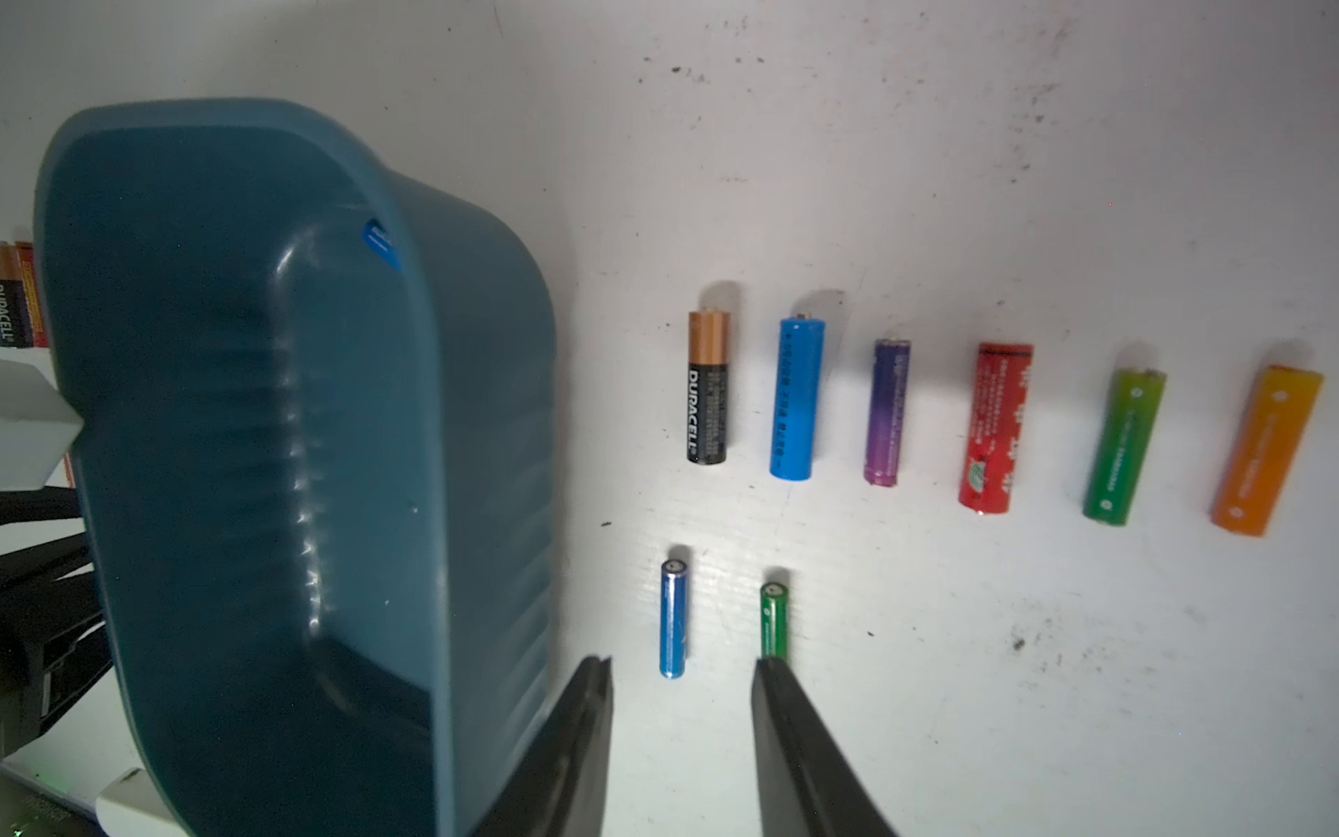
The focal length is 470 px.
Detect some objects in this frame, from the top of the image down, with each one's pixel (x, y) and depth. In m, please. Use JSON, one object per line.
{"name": "black and copper battery", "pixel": [708, 329], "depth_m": 0.150}
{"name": "blue battery", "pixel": [801, 338], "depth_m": 0.144}
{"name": "purple battery", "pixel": [891, 366], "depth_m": 0.143}
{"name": "red battery", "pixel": [1003, 371], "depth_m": 0.133}
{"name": "green battery", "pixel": [1135, 395], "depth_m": 0.130}
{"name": "blue battery", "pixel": [674, 571], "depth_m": 0.176}
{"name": "green battery", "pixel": [774, 596], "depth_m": 0.168}

